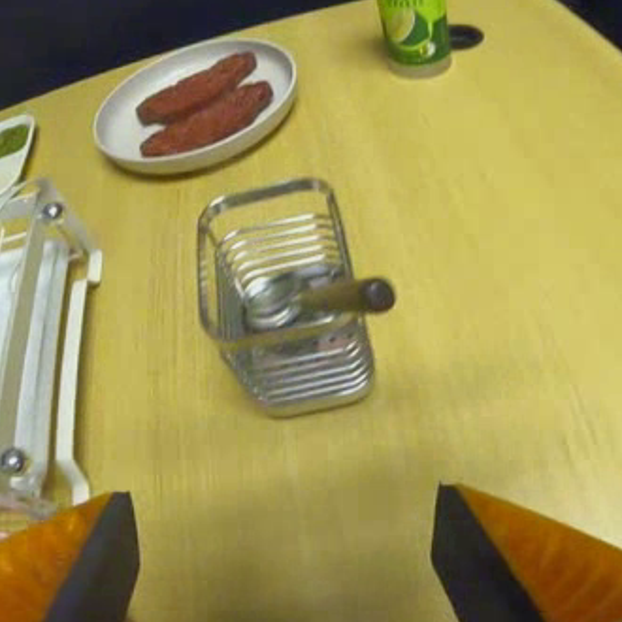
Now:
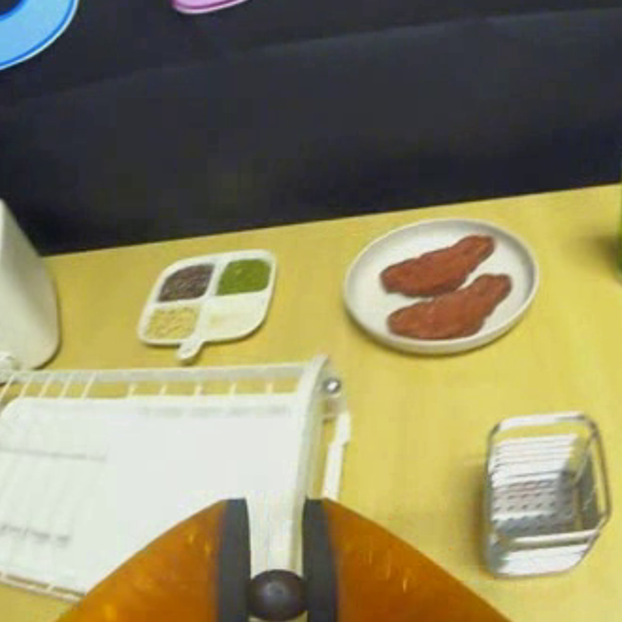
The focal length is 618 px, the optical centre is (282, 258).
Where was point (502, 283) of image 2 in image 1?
[260, 91]
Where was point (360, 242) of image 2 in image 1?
[115, 83]
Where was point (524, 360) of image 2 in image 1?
[289, 162]
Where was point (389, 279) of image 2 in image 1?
[144, 111]
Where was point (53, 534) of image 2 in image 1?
out of view
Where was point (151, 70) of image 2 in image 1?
out of view
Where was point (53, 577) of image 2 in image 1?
out of view
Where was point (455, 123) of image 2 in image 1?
out of view
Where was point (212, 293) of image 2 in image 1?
out of view
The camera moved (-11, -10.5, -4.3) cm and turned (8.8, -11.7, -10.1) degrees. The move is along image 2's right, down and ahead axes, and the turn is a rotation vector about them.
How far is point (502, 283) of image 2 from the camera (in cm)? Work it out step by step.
Match in image 1: (260, 91)
Lens distortion: too large to triangulate
Depth ~ 60.1 cm
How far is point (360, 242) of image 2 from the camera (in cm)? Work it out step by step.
Match in image 1: (115, 83)
Lens distortion: too large to triangulate
Depth ~ 75.9 cm
